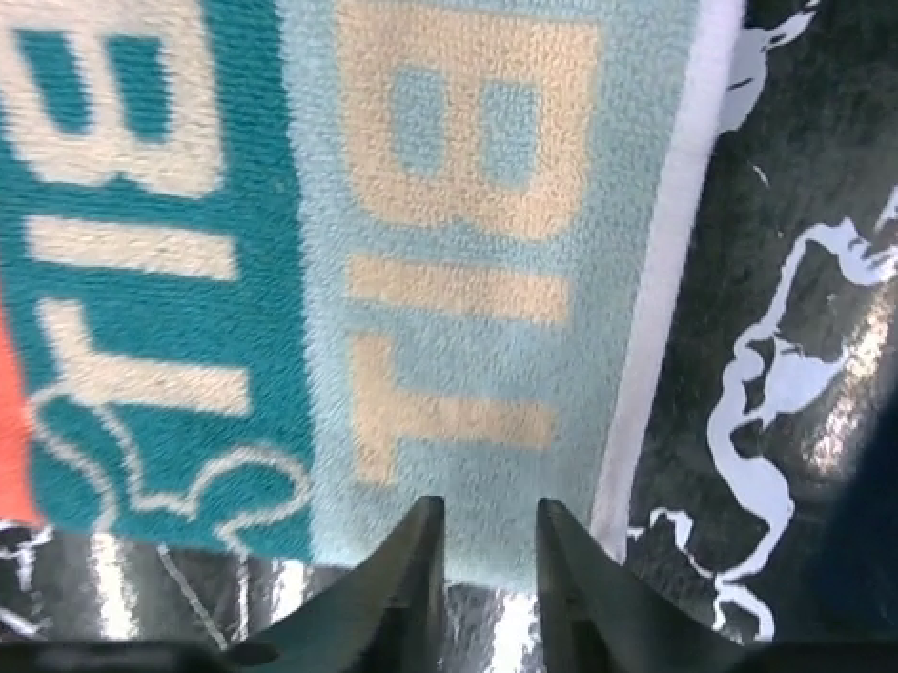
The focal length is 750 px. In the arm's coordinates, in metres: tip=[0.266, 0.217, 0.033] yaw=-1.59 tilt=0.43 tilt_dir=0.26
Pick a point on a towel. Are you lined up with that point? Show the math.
Towel: at (281, 248)
Going straight down, the gripper lands at: (495, 488)
Offset right in the picture ≈ -0.039 m
Offset up in the picture ≈ 0.051 m
Picture right, in the arm's axes = (cos(yaw), sin(yaw)) = (cos(-1.59), sin(-1.59)) = (-0.019, -1.000)
Picture up, in the arm's axes = (-sin(yaw), cos(yaw)) = (1.000, -0.019)
Move = offset right × picture right + offset up × picture up = -0.039 × (-0.019, -1.000) + 0.051 × (1.000, -0.019) = (0.052, 0.038) m
Target = tip + move = (0.266, 0.217) + (0.052, 0.038) = (0.318, 0.255) m
Length of the move = √(0.052² + 0.038²) = 0.064 m
Lined up (within 0.02 m)? 0.064 ≥ 0.02, so no
